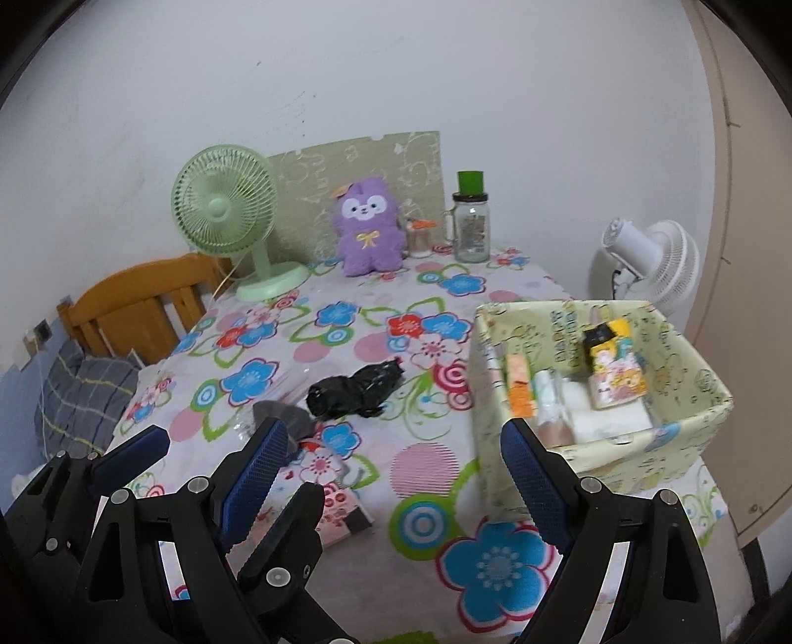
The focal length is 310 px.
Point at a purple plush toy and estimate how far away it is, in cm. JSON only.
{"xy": [372, 242], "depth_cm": 57.7}
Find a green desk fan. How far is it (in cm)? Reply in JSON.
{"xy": [223, 197], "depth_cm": 41.9}
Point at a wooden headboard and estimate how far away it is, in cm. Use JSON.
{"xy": [136, 318], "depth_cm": 73.8}
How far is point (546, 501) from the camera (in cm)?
7.2
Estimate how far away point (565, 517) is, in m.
0.06
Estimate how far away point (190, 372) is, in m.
0.39
